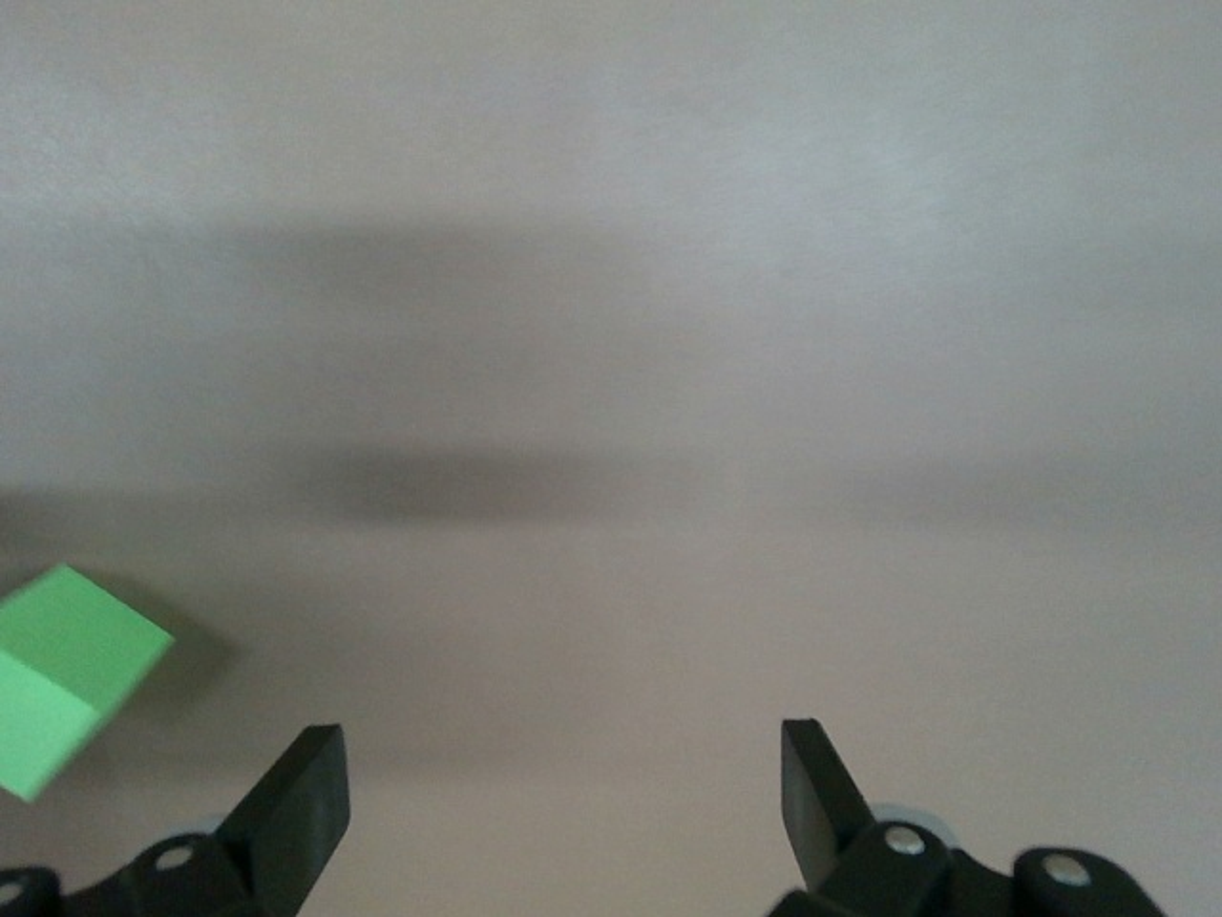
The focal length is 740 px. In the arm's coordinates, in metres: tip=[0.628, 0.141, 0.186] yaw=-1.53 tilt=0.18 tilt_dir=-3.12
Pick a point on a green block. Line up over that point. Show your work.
Green block: at (79, 650)
Where the gripper would land: (589, 467)
Offset right in the picture ≈ -0.233 m
Offset up in the picture ≈ -0.072 m
Picture right, in the arm's axes = (cos(yaw), sin(yaw)) = (cos(-1.53), sin(-1.53)) = (0.041, -0.999)
Picture up, in the arm's axes = (-sin(yaw), cos(yaw)) = (0.999, 0.041)
Move = offset right · picture right + offset up · picture up = -0.233 · (0.041, -0.999) + (-0.072) · (0.999, 0.041) = (-0.081, 0.230) m
Goal = tip + move = (0.628, 0.141) + (-0.081, 0.230) = (0.547, 0.371) m
Distance to move = √((-0.081)² + 0.230²) = 0.244 m
Lined up to begin with (within 0.02 m)? 0.244 ≥ 0.02, so no
